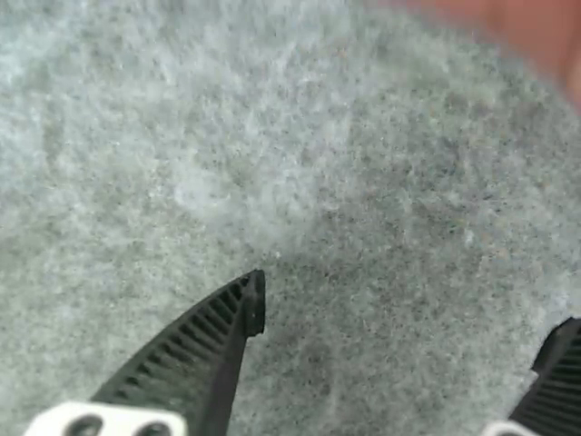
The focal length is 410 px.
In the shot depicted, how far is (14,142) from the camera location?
0.412 ft

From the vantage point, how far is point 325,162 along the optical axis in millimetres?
142

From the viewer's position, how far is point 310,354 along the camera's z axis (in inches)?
5.36

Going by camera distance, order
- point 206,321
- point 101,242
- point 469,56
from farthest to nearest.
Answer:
point 469,56
point 101,242
point 206,321

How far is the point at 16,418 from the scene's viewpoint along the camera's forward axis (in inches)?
4.74

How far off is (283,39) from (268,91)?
2.0cm

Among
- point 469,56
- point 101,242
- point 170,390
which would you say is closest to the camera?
point 170,390

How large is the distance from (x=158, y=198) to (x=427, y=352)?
10.5 cm

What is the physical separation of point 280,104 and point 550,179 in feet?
0.351

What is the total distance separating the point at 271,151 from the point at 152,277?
5.6 centimetres

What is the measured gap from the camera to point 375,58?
14.9cm

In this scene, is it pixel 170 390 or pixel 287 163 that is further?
pixel 287 163

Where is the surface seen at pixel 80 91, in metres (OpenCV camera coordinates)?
(-0.069, -0.040, 0.130)

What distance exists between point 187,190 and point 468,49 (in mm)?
117

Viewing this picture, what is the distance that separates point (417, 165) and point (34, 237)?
128mm

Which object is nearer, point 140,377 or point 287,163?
point 140,377

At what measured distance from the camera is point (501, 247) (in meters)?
0.151

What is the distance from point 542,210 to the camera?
0.511ft

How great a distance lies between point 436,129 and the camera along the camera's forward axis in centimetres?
15.1

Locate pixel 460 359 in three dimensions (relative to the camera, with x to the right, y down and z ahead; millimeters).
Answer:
(57, 50, 145)

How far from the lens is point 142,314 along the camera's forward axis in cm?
12.8

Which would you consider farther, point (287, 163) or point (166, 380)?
point (287, 163)

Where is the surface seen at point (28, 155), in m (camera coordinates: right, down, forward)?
(-0.083, -0.019, 0.126)
